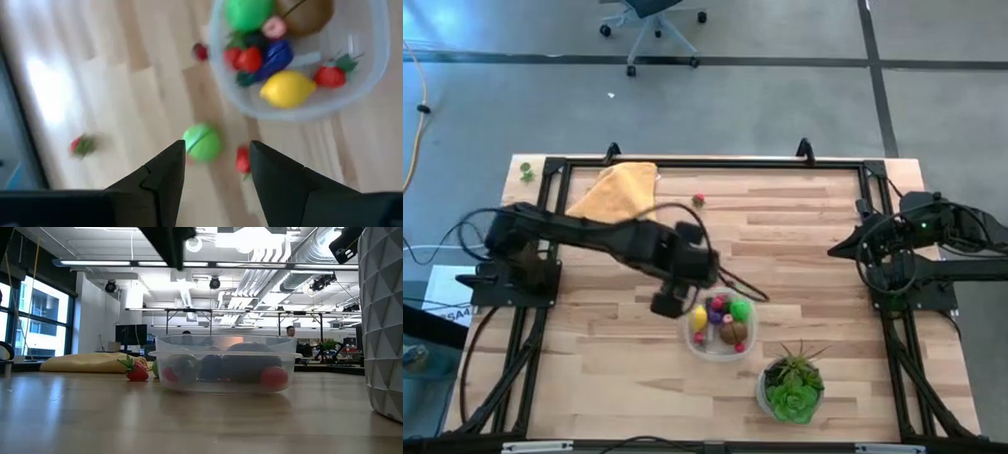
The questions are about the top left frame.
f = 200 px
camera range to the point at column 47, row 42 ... 35 centimeters
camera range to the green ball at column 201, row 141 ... 26 centimeters
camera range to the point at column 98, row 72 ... 33 centimeters
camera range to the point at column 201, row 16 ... 28 centimeters
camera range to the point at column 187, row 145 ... 27 centimeters
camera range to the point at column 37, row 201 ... 3 centimeters
